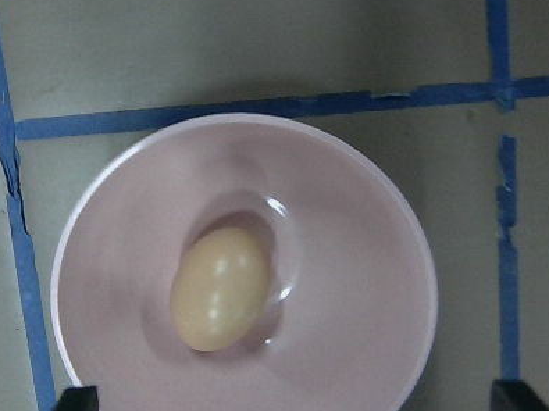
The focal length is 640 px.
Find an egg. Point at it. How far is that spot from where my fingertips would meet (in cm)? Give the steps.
Where the fingertips would meet: pixel (289, 400), depth: about 16.0 cm
Egg: pixel (223, 279), depth: about 26.4 cm
Forward = object depth - fingertip depth = 26.4 - 16.0 = 10.4 cm
Right of the fingertips: about -2.0 cm
Down from the fingertips: about -1.2 cm
Total distance = sqrt(forward^2 + right^2 + down^2) = sqrt(10.4^2 + (-2.0)^2 + (-1.2)^2) = 10.7 cm
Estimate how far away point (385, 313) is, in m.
0.274
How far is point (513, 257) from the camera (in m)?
0.295
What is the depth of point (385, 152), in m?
0.285
